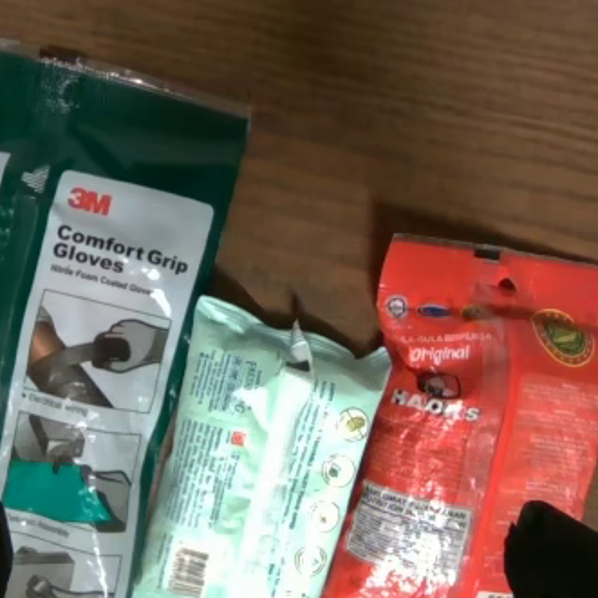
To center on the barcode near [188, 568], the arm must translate left.
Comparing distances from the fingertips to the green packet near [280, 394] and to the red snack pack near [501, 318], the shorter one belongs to the green packet.
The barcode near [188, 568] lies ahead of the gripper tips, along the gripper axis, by 93 millimetres.
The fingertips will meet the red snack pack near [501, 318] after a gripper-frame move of 98 millimetres right, 27 millimetres down and 139 millimetres forward.
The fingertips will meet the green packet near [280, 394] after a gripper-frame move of 10 millimetres right, 50 millimetres down and 120 millimetres forward.
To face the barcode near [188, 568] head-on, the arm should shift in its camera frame down.
